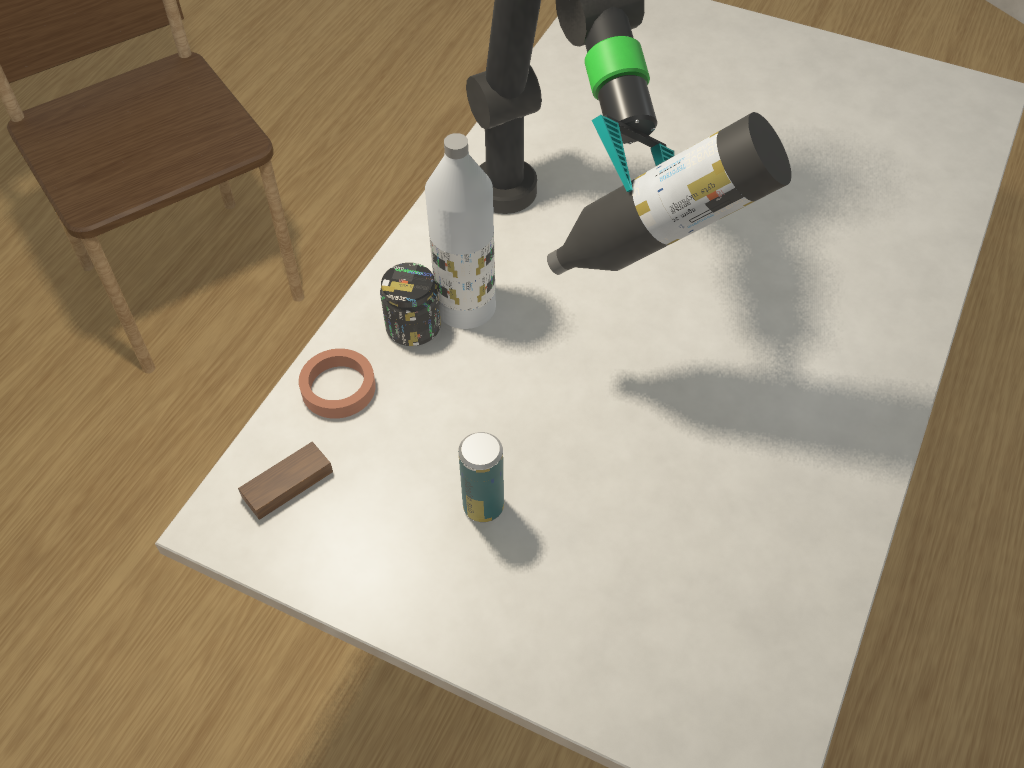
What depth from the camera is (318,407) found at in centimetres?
143.5

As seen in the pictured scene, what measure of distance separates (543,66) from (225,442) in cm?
104.8

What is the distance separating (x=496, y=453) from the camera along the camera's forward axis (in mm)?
1254

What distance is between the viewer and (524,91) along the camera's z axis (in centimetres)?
152.4

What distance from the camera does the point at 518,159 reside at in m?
1.626

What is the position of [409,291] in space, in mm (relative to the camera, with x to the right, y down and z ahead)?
(-140, -126, 1453)

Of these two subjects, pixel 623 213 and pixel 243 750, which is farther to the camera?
pixel 243 750

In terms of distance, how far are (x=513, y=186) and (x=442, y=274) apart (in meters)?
0.273

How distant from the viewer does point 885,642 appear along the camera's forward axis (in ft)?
6.640

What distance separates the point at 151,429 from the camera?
7.625ft

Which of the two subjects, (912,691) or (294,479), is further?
(912,691)

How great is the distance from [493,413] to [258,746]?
878mm

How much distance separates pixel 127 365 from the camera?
2.430 metres

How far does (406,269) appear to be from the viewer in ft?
4.847

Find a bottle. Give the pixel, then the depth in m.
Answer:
(462, 236), 1.390 m

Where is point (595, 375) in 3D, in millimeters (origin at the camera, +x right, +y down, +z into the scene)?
(117, -12, 1490)

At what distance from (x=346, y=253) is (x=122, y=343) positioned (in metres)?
0.569
